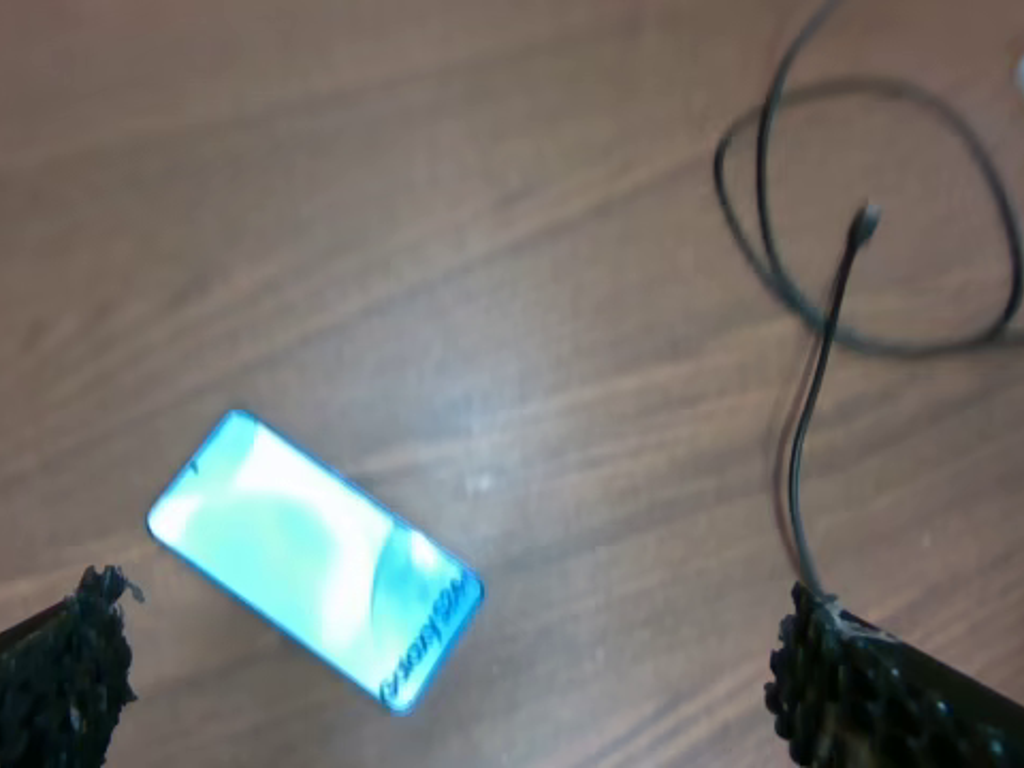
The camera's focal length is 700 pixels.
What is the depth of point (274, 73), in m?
0.399
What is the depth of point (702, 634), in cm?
35.7
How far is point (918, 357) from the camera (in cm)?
40.5
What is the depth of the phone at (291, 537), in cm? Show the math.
Actual size ≈ 15.5 cm
Endpoints: (189, 464), (446, 650)
Apparent size = √((446 - 189)² + (650 - 464)²) = 317 px
Depth = focal length × actual size / apparent size = 700 × 15.5 / 317 = 34.2 cm
